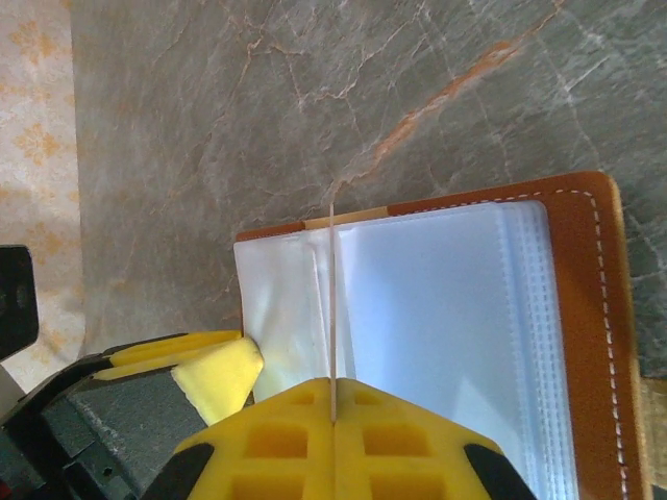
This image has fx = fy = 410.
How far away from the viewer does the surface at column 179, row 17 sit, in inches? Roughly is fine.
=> Roughly 10 in.
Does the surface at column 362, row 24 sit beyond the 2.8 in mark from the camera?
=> Yep.
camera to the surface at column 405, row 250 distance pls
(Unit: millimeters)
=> Roughly 112 mm.
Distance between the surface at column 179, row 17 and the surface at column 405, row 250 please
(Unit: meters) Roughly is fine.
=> Roughly 0.24 m.
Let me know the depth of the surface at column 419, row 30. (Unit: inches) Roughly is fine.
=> Roughly 5 in.
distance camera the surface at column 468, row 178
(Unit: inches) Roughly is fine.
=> Roughly 4 in.
